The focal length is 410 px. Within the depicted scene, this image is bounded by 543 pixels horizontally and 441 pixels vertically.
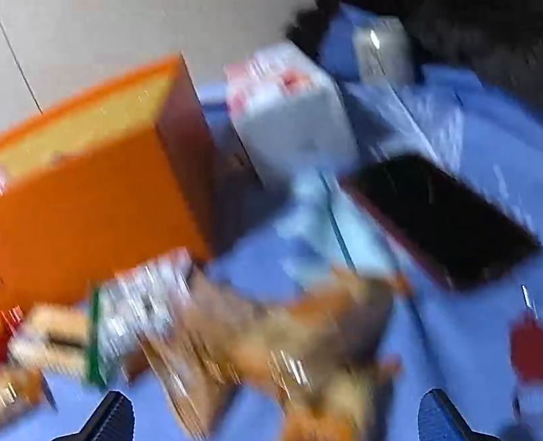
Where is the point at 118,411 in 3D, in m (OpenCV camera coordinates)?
(-0.040, 0.048, 0.092)

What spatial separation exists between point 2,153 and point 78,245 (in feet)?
0.900

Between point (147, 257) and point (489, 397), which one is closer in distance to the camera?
point (489, 397)

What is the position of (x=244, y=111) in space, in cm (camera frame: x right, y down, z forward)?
(-2.1, -8.7, 31.9)

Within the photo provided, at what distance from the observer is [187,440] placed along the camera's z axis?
0.615 ft

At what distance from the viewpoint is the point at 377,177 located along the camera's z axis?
12.71 inches

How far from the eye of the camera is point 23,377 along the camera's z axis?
23.3cm

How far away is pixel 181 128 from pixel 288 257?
0.127 m

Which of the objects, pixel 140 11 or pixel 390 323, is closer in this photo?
pixel 390 323

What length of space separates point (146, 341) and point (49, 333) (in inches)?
4.27

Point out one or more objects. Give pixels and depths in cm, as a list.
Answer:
- black phone (443, 221): 26.2 cm
- white tissue box (289, 117): 32.3 cm

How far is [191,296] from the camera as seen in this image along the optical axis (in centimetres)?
22.9

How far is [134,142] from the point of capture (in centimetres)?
23.3

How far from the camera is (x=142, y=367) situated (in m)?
0.231

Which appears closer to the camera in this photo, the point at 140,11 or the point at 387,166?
the point at 387,166

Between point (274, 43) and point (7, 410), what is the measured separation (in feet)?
1.830

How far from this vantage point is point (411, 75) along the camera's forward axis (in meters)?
0.444

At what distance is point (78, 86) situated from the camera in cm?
55.8
